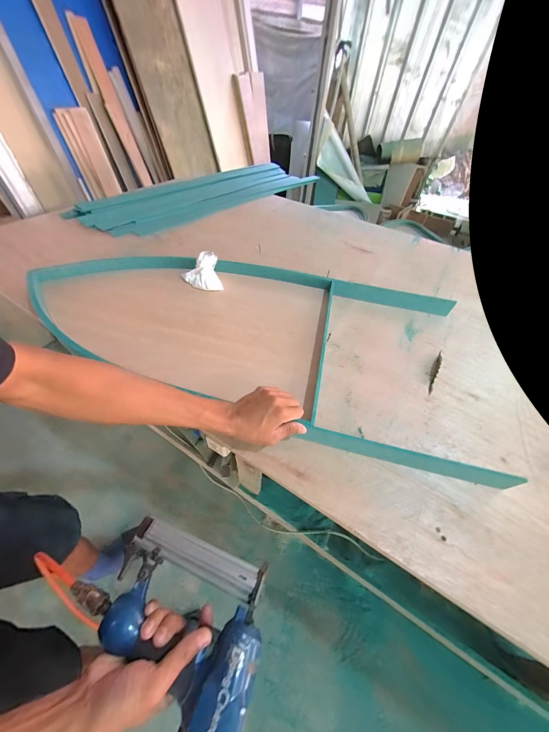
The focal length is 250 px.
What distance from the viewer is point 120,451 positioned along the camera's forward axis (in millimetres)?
1191

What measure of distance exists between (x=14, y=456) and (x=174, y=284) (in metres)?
1.119

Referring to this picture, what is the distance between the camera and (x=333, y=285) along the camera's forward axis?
73.5 cm

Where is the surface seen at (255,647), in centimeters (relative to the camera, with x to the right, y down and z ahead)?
(-2.2, 33.5, 29.4)

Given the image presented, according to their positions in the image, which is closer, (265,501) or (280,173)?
(265,501)

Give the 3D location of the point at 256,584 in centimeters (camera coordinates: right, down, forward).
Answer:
(-2.5, 30.2, 34.2)

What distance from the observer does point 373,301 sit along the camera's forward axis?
74.1 centimetres

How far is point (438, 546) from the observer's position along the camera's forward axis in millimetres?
376

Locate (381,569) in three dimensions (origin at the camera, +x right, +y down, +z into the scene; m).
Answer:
(0.417, 0.790, 0.961)

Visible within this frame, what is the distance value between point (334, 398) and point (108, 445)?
1.193m

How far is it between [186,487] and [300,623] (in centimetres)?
65.7

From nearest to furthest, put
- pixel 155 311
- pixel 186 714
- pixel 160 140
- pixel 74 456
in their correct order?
pixel 186 714 < pixel 155 311 < pixel 74 456 < pixel 160 140

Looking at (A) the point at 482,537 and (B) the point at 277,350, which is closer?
(A) the point at 482,537

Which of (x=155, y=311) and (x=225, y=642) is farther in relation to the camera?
(x=155, y=311)

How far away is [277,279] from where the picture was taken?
2.507 ft

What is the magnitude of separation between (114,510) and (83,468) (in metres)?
0.255

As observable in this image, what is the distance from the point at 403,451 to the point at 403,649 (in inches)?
37.25

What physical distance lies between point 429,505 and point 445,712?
0.943 metres

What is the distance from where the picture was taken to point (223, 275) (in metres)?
0.769

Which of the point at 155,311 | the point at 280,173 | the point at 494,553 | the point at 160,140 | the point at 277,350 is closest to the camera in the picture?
the point at 494,553

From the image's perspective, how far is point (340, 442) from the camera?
438 mm

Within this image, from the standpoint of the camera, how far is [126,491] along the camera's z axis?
1.090m

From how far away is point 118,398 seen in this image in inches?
12.43
